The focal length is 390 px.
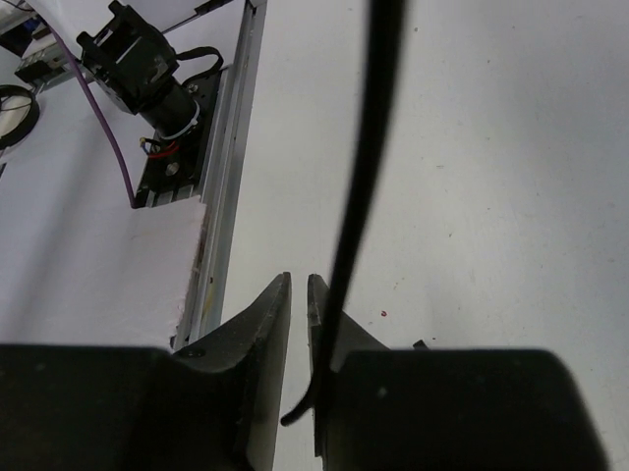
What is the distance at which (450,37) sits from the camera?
398 mm

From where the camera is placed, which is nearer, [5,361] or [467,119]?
[5,361]

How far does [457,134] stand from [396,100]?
8.2 centimetres

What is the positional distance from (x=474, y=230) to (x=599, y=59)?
0.185 metres

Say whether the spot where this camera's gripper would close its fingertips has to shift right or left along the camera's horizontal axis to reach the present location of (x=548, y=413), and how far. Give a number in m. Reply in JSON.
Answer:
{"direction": "right", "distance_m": 0.026}

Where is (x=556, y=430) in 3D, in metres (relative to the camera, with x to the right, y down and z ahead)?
(0.020, 0.016, 0.032)

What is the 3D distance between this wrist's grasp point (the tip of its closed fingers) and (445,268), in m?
0.165

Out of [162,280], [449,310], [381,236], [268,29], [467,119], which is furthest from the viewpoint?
[268,29]

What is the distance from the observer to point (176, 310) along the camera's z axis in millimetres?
363

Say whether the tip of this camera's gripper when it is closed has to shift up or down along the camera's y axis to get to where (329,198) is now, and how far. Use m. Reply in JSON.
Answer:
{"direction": "up", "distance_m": 0.056}

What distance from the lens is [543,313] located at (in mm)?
240

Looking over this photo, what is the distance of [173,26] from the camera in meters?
0.710

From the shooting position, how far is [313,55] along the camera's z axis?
48.2 centimetres

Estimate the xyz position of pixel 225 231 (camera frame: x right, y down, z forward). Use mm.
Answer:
(-91, -11, 394)

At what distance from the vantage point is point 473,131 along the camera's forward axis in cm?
32.9

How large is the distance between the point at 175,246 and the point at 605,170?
385mm

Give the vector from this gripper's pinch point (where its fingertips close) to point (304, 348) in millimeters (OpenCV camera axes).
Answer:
(-2, 65, 144)

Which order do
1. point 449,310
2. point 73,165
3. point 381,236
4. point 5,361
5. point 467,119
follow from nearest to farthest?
point 5,361 < point 449,310 < point 381,236 < point 467,119 < point 73,165

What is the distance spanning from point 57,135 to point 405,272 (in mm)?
703

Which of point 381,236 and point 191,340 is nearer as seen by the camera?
point 381,236

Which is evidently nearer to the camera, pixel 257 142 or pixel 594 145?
pixel 594 145

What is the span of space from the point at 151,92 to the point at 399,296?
1.155ft

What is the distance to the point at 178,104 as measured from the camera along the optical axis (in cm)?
46.2

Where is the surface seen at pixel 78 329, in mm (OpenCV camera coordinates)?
(-254, 94, 409)

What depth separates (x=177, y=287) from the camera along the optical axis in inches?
14.86

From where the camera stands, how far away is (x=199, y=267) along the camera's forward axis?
386 mm

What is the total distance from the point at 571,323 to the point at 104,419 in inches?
10.49
